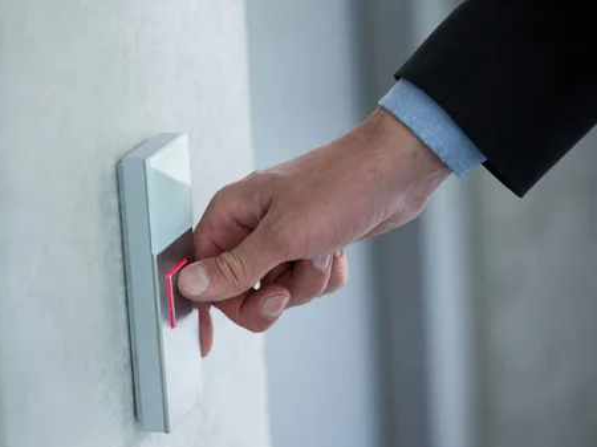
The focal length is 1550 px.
### Depth reading at the light blue shirt cuff at [433, 126] in mm? No need to be exact. Answer in JSON.
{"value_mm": 1039}

### What's the depth of the elevator call button panel in this frame in mm? No need to be exact. Answer in JSON.
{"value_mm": 932}

### Guess how far the red light strip is from the lens. Answer in mm. No need to be exact. Answer in JSON.
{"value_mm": 948}

### What depth would a depth sensor at the camera report for pixel [171, 219] in mm? No need to be exact. Answer in JSON.
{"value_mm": 951}

### Give an estimate of the distance between the light blue shirt cuff at [433, 126] and the red light strip at [171, 291]. Answer in mm. No need to be exact. Answer in JSON.
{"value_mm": 224}

### What depth would a depth sensor at the camera report for pixel [61, 346] in mm? No need to be exact. Answer in JSON.
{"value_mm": 855}

### Along the viewing direction, how far away is pixel [384, 173] in mm? No need to be exact. Answer in JSON.
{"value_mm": 1044}

